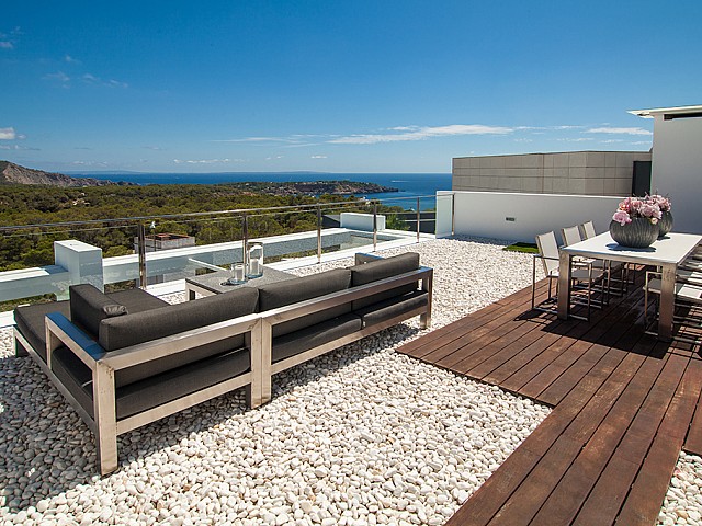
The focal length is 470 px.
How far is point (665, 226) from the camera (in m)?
5.73
